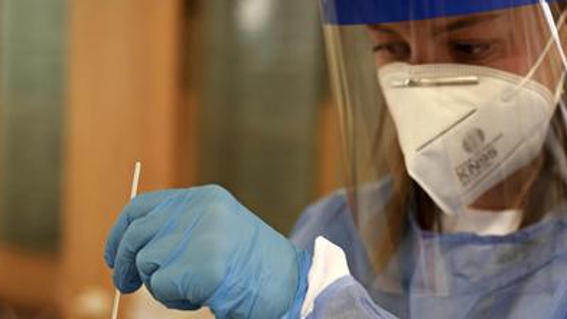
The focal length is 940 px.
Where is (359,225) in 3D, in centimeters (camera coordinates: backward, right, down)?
(-115, 9, 8)

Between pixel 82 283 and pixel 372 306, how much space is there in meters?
2.78

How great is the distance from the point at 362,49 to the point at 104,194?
2.42 meters

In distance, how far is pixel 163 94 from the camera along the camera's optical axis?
318cm

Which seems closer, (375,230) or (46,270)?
(375,230)

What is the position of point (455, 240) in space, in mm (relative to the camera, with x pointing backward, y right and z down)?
(-1055, 194, 91)

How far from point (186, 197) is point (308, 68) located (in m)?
2.11

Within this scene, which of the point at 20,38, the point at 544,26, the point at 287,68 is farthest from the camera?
the point at 20,38

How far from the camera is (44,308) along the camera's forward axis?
362cm

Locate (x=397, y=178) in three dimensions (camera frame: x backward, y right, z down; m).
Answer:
(-1.10, 0.13, 0.02)

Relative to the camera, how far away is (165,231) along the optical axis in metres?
0.83

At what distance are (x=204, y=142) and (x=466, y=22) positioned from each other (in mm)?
2279

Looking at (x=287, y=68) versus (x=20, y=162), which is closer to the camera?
(x=287, y=68)

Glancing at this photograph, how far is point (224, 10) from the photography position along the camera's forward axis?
10.2ft

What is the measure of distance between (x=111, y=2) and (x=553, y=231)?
2512 mm

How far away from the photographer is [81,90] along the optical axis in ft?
11.2

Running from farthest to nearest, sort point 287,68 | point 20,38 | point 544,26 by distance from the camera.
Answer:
point 20,38, point 287,68, point 544,26

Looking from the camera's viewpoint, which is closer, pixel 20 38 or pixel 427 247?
pixel 427 247

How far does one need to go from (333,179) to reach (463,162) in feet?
6.33

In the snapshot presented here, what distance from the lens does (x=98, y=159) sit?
3379 millimetres

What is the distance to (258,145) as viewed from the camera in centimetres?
309

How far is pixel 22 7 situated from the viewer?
362 cm

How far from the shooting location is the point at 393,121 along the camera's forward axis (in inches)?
42.0
